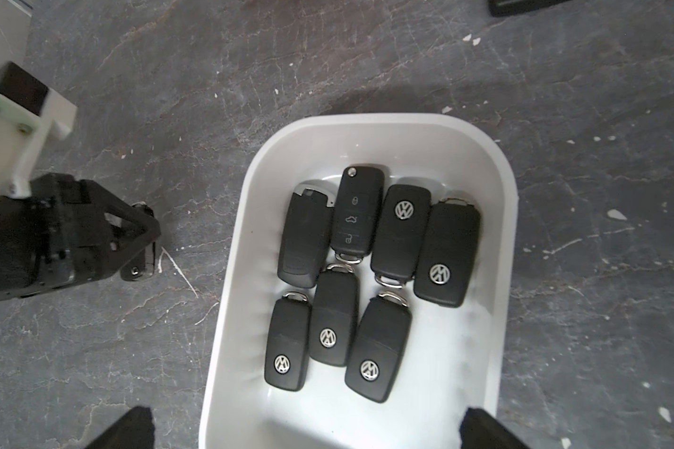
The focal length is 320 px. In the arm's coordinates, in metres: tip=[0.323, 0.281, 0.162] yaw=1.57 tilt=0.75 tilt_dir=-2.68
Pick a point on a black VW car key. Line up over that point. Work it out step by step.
Black VW car key: pixel (361, 185)
Where the gripper would land: (388, 358)
Gap right in the image ≈ -0.015 m
Gap up in the image ≈ 0.115 m
Image right, in the arm's axes = (cos(yaw), sin(yaw)) = (cos(1.57), sin(1.57)) = (0.001, 1.000)
Image up, in the arm's axes = (-sin(yaw), cos(yaw)) = (-1.000, 0.001)
Move = gap right · image right + gap up · image up = -0.015 · (0.001, 1.000) + 0.115 · (-1.000, 0.001) = (-0.115, -0.015) m
Target = tip + move = (0.323, 0.281) + (-0.115, -0.015) = (0.208, 0.266) m
Length of the move = √((-0.115)² + (-0.015)²) = 0.116 m
Lined up to begin with (within 0.02 m)? 0.116 ≥ 0.02, so no
